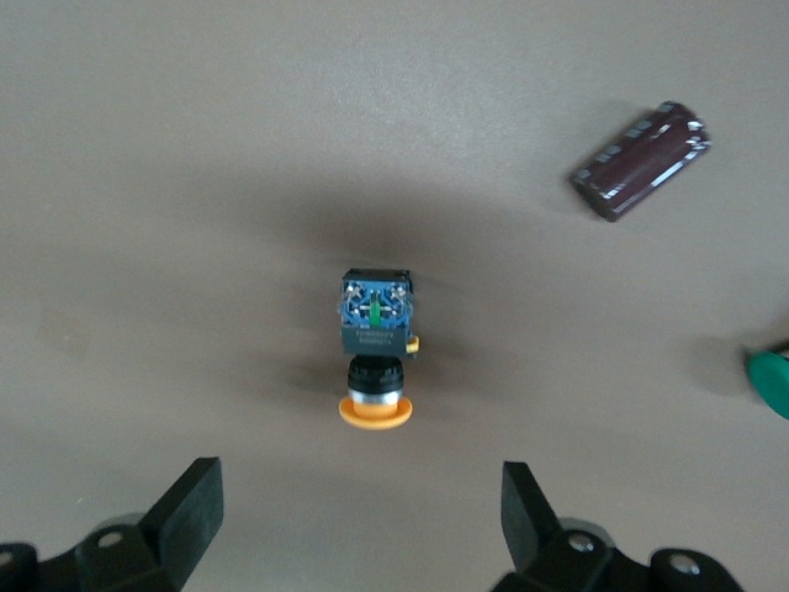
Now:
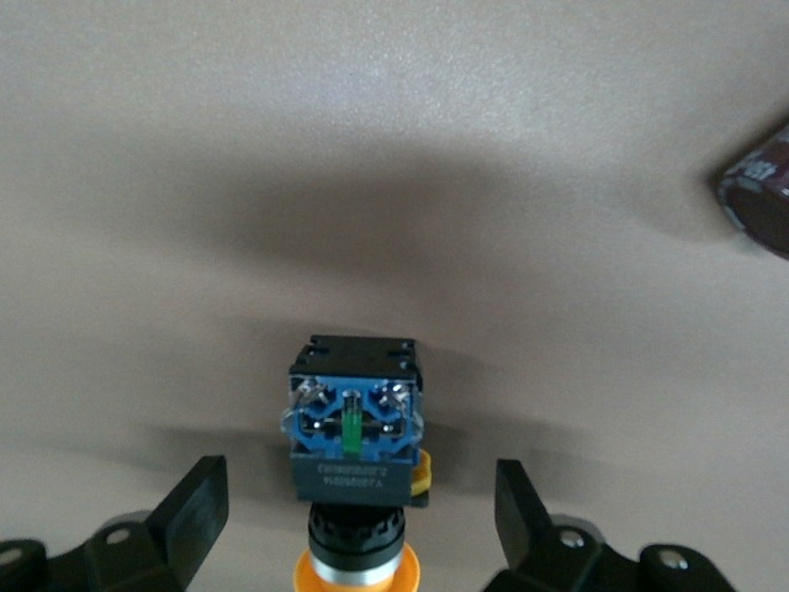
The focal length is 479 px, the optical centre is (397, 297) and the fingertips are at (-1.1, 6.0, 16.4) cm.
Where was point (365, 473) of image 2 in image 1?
[381, 336]
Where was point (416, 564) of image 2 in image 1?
[409, 404]
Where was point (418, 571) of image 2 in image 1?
[410, 407]
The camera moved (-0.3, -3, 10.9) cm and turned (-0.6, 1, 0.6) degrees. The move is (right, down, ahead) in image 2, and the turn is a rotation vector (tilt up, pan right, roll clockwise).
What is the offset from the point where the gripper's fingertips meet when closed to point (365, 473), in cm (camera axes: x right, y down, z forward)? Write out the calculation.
Match in image 1: (381, 336)
Lens distortion: small
With the camera's turn undone = (381, 336) rotated by (0.6, -1, -0.6) degrees = (373, 331)
Disparity in y = 331 − 473 = -142 px
Pixels from centre = 331 − 297 = 34 px
Depth = (focal length × move down − pixels from centre × move ahead) ÷ disparity = (479 × (-3) − 34 × 10.9) ÷ (-142) = (-1437 − 370.6) ÷ (-142) = -1807.6 ÷ (-142) = 12.7 cm
Right of the camera = (x − centre x) × depth ÷ focal length = (365 − 397) × 12.7 ÷ 479 = -0.8 cm
Down from the camera = (y − centre y) × depth ÷ focal length = (473 − 297) × 12.7 ÷ 479 = 4.7 cm
From the fingertips = (right, down, depth) − fingertips = (-0.8, 4.7, 12.7) − (-1.1, 6.0, 16.4) = (0.3, -1.3, -3.7) cm
Would the fingertips close on that exact spot? maybe
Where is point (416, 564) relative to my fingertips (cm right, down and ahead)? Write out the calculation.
Match in image 1: (409, 404)
Lens distortion: small
With the camera's turn undone = (409, 404) rotated by (0.6, -1, -0.6) degrees = (402, 399)
Disparity in y = 399 − 564 = -165 px
Pixels from centre = 399 − 297 = 102 px
Depth = (focal length × move down − pixels from centre × move ahead) ÷ disparity = (479 × (-3) − 102 × 10.9) ÷ (-165) = (-1437 − 1111.8) ÷ (-165) = -2548.8 ÷ (-165) = 15.4 cm
Right of the camera = (x − centre x) × depth ÷ focal length = (416 − 397) × 15.4 ÷ 479 = 0.6 cm
Down from the camera = (y − centre y) × depth ÷ focal length = (564 − 297) × 15.4 ÷ 479 = 8.6 cm
From the fingertips = (right, down, depth) − fingertips = (0.6, 8.6, 15.4) − (-1.1, 6.0, 16.4) = (1.7, 2.6, -1.0) cm
Would the fingertips close on that exact spot? no
